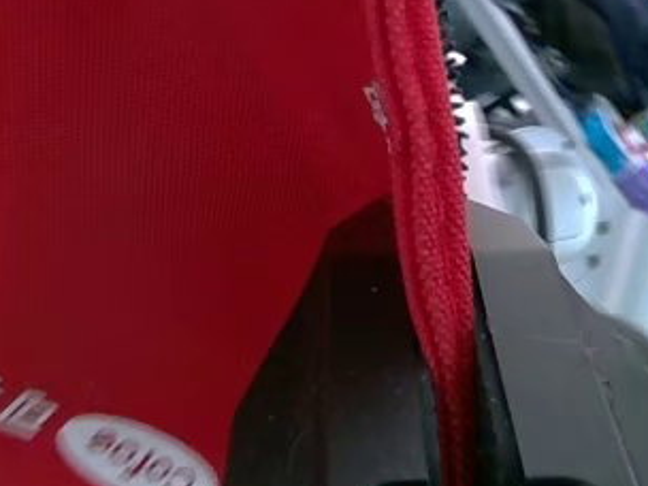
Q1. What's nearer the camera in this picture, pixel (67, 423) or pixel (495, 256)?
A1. pixel (495, 256)

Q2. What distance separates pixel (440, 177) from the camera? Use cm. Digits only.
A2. 6.5

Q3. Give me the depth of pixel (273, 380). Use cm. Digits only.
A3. 6.6

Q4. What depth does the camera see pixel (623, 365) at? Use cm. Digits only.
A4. 6.6

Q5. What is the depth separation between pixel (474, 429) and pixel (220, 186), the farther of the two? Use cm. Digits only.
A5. 4.3

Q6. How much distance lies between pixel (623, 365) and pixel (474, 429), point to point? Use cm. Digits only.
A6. 1.3

